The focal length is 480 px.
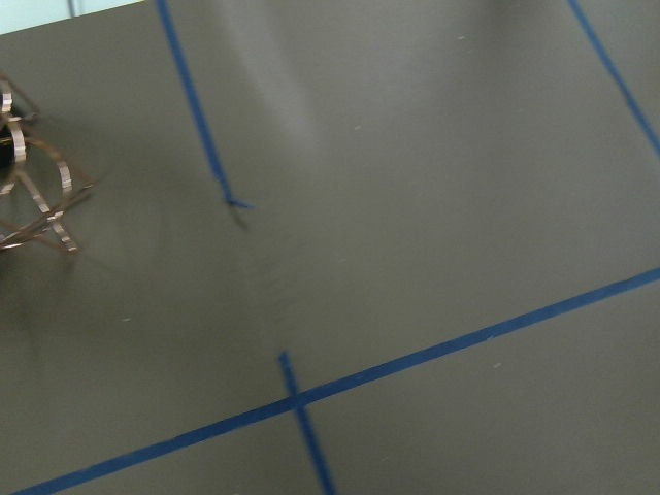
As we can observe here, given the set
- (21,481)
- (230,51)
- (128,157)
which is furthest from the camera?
(230,51)

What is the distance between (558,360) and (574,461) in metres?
0.077

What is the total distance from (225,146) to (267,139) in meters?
0.038

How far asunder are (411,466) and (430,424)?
3.4cm

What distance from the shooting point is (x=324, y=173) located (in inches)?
16.58

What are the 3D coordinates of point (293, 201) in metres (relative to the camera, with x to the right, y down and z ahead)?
(-0.032, -0.042, 0.413)

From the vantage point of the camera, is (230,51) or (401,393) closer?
(401,393)

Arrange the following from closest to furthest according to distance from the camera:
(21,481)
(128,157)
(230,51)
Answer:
(21,481) → (128,157) → (230,51)

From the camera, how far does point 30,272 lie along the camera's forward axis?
38.5 centimetres

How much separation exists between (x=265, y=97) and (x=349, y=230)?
5.78 inches

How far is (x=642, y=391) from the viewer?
0.388 m

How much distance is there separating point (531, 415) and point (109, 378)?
0.330m

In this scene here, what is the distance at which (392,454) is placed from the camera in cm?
36.5

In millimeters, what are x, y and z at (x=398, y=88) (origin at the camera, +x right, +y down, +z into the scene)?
(64, -152, 448)

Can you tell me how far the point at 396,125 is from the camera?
0.438m

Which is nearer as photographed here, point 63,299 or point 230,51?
point 63,299

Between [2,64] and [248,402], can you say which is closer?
[248,402]

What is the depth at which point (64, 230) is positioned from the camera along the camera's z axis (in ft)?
1.293

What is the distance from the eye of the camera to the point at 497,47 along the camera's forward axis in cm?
46.6

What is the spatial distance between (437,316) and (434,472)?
119 millimetres

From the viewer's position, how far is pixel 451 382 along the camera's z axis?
1.250 feet

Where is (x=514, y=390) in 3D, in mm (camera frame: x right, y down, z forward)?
(146, 112, 382)

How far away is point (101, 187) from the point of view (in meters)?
0.407
